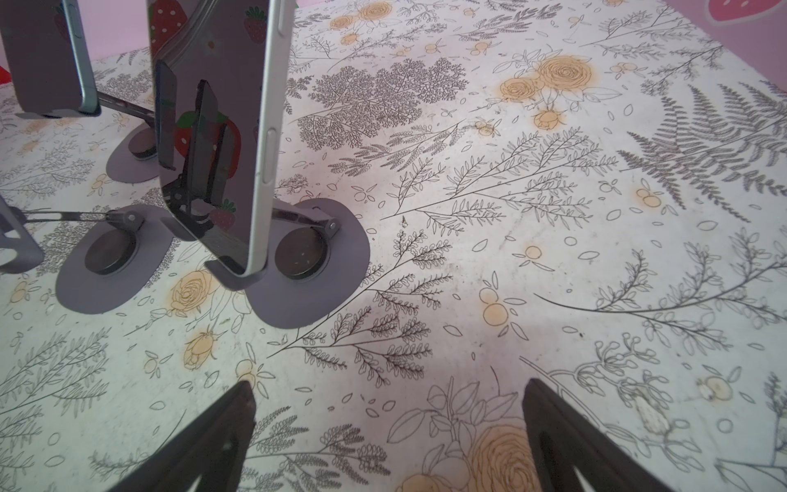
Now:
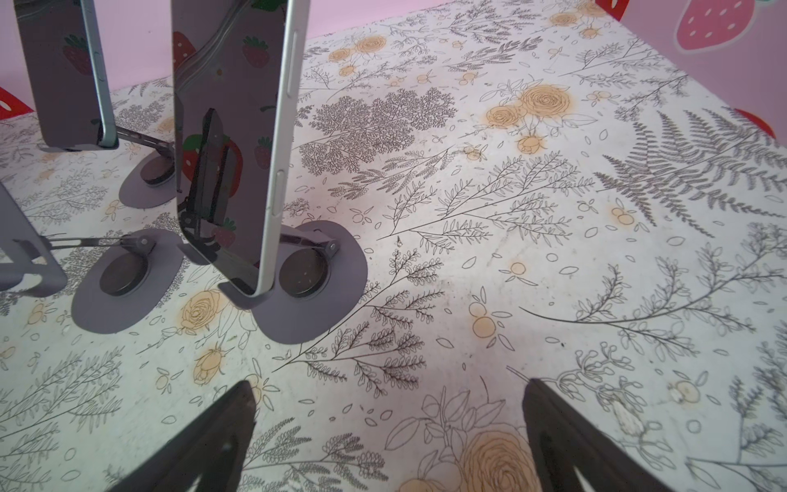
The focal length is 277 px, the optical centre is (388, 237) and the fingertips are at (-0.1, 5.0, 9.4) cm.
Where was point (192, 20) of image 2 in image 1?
out of view
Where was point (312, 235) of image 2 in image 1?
[310, 213]
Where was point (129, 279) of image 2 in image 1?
[116, 256]
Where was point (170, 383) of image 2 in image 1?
[159, 367]
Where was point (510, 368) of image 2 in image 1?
[523, 359]
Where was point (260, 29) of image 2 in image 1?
out of view
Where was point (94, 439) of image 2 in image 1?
[79, 424]
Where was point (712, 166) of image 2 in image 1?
[749, 145]
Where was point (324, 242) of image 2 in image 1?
[323, 220]
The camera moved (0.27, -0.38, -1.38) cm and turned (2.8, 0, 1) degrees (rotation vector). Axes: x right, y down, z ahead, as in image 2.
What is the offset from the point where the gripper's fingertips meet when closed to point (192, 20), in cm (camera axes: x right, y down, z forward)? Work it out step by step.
Same point in image 1: out of view, so can't triangulate
Estimated depth ≈ 10.5 cm
Right of the camera ≈ -7.5 cm
Down from the camera ≈ -7.8 cm
Offset = (right, down, depth) − fingertips = (-7.5, -7.8, 10.5) − (-0.1, 5.0, 9.4) = (-7.4, -12.8, 1.1) cm
Would the fingertips close on that exact spot? no
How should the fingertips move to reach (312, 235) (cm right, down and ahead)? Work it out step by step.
Same point in image 1: (310, 213)
Lens distortion: small
Corrected for the turn = (310, 213) rotated by (-2.8, 0, -1) degrees = (310, 228)
Shift in y = 228 − 235 = -7 px, too small to triangulate
Estimated depth ≈ 18.5 cm
Right of the camera = (x − centre x) × depth / focal length = (312 − 388) × 18.5 / 277 = -5.1 cm
Down from the camera = (y − centre y) × depth / focal length = (235 − 237) × 18.5 / 277 = -0.1 cm
Offset = (right, down, depth) − fingertips = (-5.1, -0.1, 18.5) − (-0.1, 5.0, 9.4) = (-5.0, -5.1, 9.1) cm
Would the fingertips close on that exact spot? no
